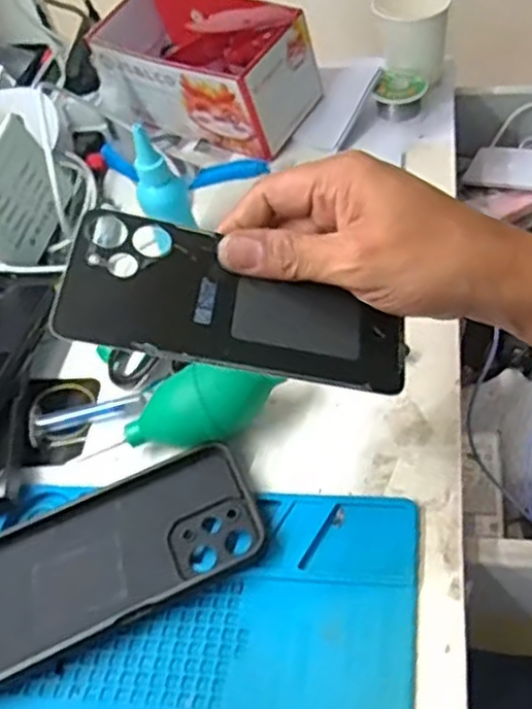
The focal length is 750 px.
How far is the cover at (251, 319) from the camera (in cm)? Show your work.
Endpoints: (65, 269), (404, 332)
Physical size ≈ 16.5 cm
Size in the image = √((404 − 65)² + (332 − 269)²) = 345 px
Distance from the camera = focal length × physical size ÷ size in the image = 750 × 16.5 ÷ 345 = 35.9 cm
